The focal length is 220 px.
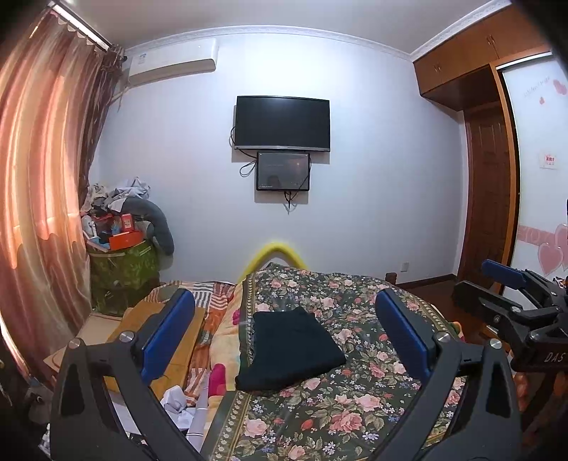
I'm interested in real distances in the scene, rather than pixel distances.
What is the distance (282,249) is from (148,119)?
1.621 meters

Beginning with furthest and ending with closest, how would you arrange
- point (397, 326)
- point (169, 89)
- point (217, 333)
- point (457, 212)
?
1. point (457, 212)
2. point (169, 89)
3. point (217, 333)
4. point (397, 326)

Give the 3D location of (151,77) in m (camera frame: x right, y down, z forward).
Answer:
(-1.192, -1.355, 1.323)

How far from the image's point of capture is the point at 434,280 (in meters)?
1.989

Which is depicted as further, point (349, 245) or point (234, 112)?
point (349, 245)

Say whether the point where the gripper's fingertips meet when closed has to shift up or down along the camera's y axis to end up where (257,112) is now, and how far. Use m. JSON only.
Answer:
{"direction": "up", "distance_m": 0.906}

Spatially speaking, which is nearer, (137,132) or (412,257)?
(137,132)

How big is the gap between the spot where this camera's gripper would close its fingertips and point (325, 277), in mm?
917

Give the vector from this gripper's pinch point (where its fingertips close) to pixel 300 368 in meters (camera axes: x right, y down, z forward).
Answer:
(0.039, 0.297, 0.306)

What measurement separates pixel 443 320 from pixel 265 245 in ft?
4.502

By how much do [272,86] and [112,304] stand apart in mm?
2187

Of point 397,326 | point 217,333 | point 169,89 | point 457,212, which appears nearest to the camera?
point 397,326

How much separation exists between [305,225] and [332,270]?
47.7cm

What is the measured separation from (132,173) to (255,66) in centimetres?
138.3

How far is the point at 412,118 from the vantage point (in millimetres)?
1646

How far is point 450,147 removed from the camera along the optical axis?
173.6 cm

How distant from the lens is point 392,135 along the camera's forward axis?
5.453 ft

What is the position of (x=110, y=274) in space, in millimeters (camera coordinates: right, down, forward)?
(-1229, 328, 1148)

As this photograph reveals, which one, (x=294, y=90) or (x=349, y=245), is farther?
(x=349, y=245)

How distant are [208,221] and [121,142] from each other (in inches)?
44.70

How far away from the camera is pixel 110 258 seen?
1123 millimetres

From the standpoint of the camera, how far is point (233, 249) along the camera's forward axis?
67.16 inches

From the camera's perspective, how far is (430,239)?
190.0cm

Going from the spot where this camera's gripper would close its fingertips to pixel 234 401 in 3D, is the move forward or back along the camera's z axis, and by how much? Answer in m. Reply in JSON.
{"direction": "forward", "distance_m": 0.241}

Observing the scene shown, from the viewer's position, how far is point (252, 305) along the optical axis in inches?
31.87

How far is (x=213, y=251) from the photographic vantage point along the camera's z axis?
169.1 cm

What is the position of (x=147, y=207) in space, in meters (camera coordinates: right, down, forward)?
(-1.017, -0.151, 1.381)
